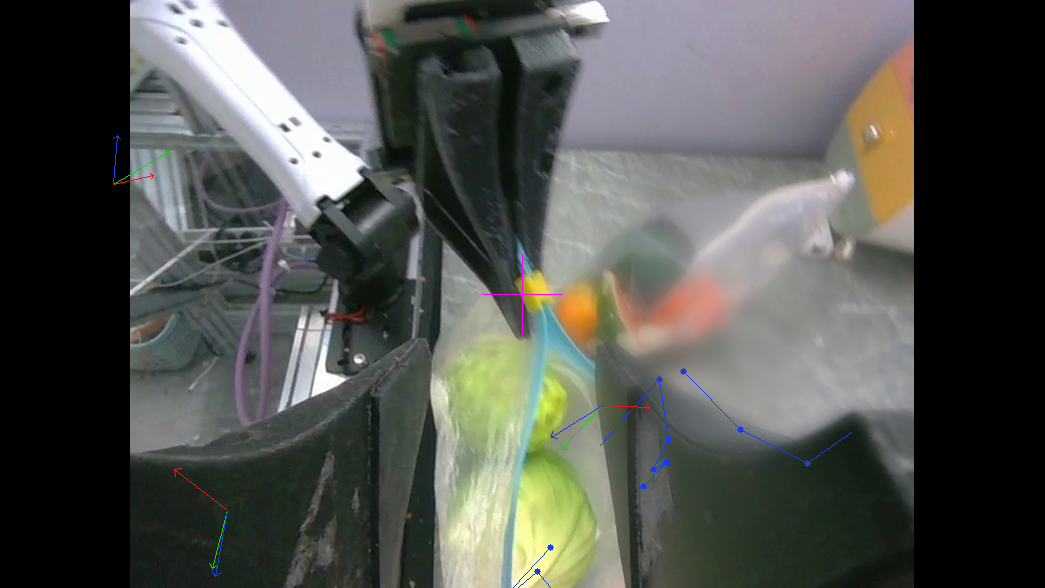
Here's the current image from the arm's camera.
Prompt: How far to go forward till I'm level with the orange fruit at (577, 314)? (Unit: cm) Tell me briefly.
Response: Something like 18.7 centimetres.

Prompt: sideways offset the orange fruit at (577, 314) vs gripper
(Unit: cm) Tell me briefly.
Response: Best guess: 4.6 centimetres right.

